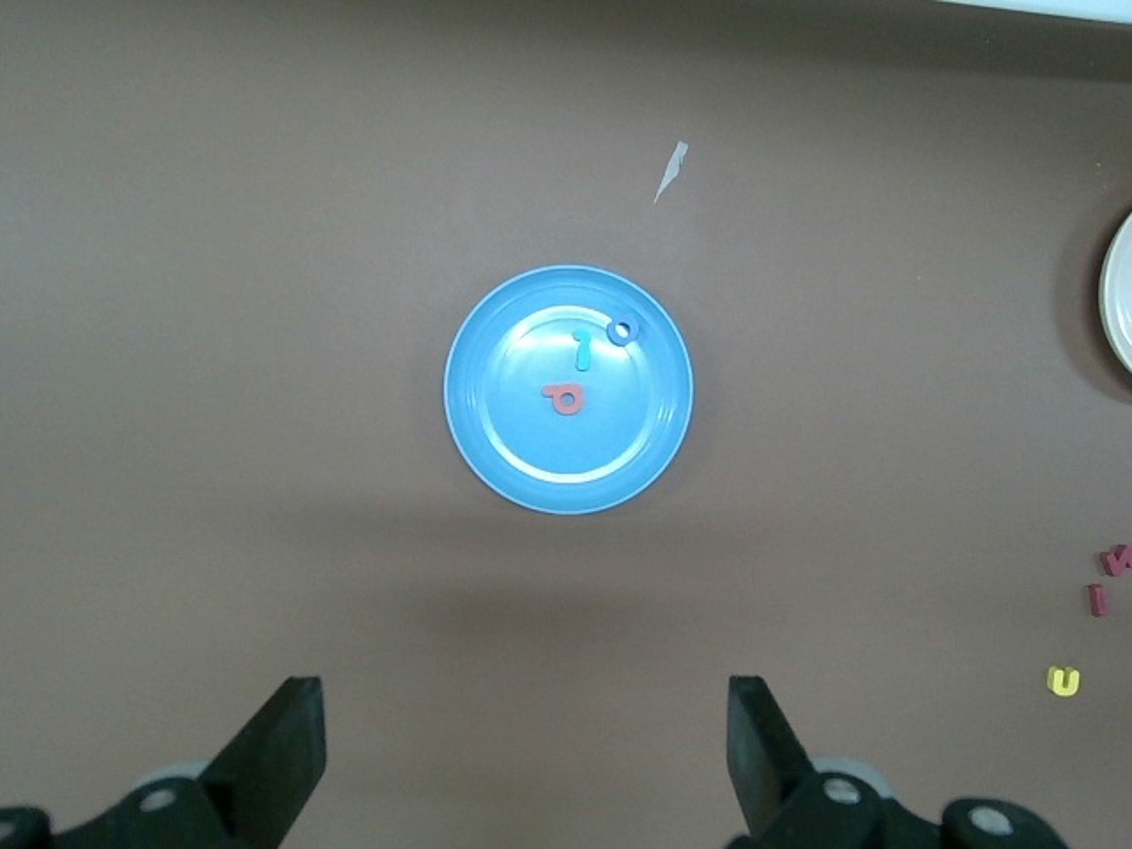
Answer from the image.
* **estimated width of the blue plate:** 7.8 inches
* **range to the blue plate:** 22.1 inches
